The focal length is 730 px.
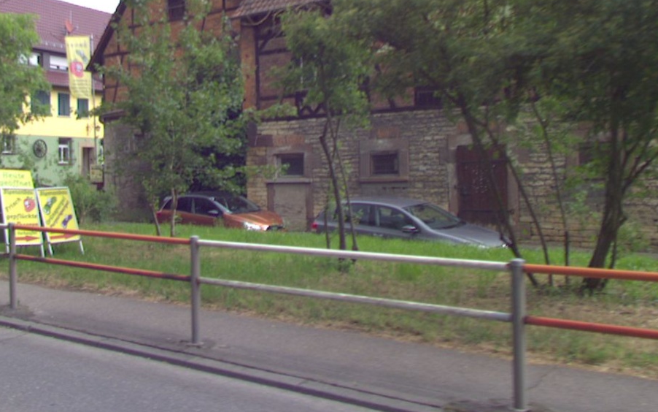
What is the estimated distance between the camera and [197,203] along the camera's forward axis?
18528 millimetres

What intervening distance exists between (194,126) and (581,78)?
5.75 meters

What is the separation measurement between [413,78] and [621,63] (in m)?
2.52

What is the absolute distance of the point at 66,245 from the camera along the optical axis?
37.4 ft

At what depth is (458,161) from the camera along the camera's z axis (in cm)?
1991

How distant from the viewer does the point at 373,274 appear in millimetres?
9041

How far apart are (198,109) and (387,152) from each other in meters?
10.4

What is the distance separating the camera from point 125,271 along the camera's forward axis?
8.93 metres

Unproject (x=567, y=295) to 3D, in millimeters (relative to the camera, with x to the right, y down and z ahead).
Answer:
(2298, 851, 7888)

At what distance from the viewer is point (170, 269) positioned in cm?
904

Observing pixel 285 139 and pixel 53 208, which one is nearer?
pixel 53 208

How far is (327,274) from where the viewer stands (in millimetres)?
8848

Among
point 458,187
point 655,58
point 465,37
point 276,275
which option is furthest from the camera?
point 458,187

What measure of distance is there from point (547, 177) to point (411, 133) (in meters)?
3.58

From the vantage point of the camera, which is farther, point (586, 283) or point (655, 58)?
point (586, 283)

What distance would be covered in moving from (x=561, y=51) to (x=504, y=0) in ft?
7.81

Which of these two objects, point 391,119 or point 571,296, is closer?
point 571,296

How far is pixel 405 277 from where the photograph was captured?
29.3ft

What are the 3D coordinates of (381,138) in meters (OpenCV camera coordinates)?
(1.41, -1.84, 20.88)

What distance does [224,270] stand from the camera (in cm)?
881

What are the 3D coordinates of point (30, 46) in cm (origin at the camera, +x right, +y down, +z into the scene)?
(-662, -345, 1523)

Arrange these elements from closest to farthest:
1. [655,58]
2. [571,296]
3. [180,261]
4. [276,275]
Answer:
[655,58] < [571,296] < [276,275] < [180,261]

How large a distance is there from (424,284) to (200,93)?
4.06m
